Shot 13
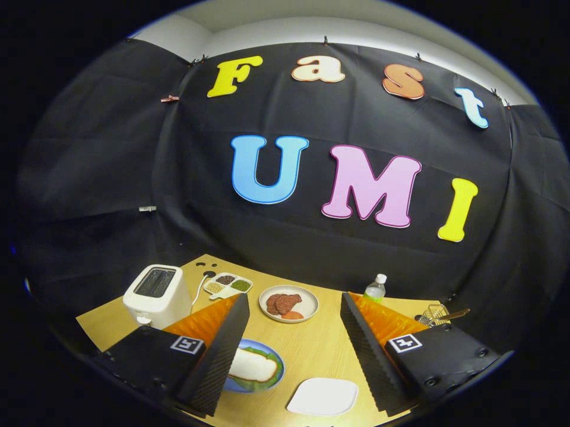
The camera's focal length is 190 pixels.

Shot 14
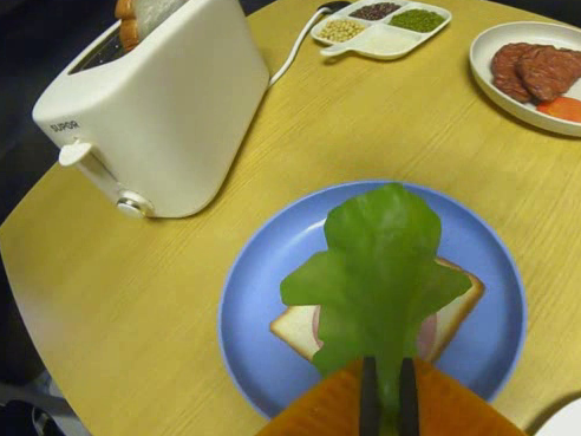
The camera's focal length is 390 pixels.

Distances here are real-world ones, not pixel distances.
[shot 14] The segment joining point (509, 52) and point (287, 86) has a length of 0.250m.
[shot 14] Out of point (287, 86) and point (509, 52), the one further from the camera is point (287, 86).
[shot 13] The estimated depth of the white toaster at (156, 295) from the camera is 0.337m.
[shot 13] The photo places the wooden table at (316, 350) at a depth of 0.378m.
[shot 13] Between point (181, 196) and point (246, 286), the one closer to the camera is point (246, 286).
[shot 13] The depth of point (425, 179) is 0.581m.
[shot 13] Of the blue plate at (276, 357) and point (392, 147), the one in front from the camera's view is the blue plate at (276, 357).
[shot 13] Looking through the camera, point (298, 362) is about 0.333m away.
